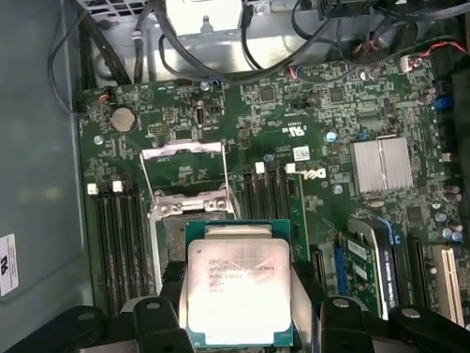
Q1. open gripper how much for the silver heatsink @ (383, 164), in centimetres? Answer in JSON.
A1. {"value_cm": 4.6}

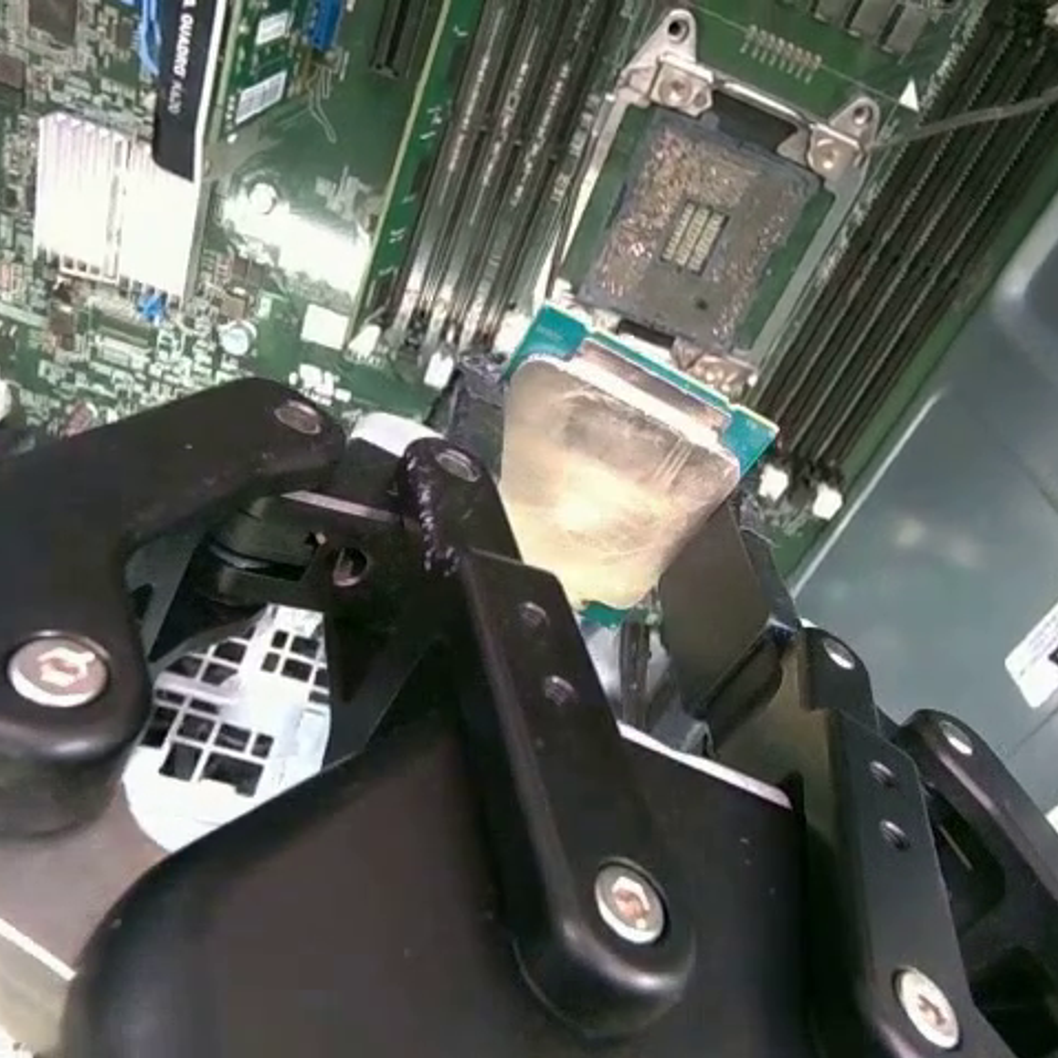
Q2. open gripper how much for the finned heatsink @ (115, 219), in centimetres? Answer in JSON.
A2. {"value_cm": 4.5}

